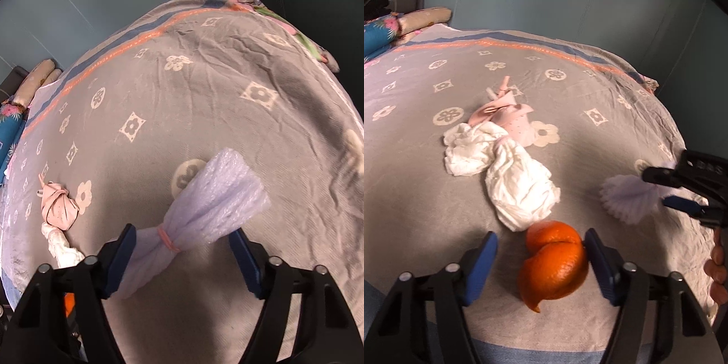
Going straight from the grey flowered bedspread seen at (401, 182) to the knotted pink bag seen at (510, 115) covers 12.9 centimeters.
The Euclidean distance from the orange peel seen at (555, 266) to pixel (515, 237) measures 5.2 centimeters.
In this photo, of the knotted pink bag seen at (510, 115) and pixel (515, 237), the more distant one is the knotted pink bag seen at (510, 115).
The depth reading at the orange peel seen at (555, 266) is 8.5 centimeters.
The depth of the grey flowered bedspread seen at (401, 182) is 12.6 centimeters.
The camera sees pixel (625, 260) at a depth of 13.9 centimeters.
